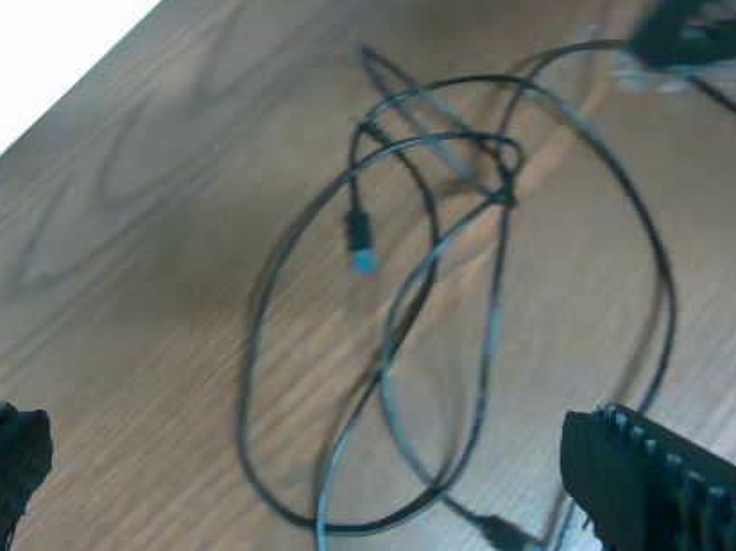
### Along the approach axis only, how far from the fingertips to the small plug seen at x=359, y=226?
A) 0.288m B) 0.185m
A)

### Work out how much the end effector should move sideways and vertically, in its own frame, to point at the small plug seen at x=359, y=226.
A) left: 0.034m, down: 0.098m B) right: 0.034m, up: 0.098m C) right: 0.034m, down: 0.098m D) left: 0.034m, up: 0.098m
C)

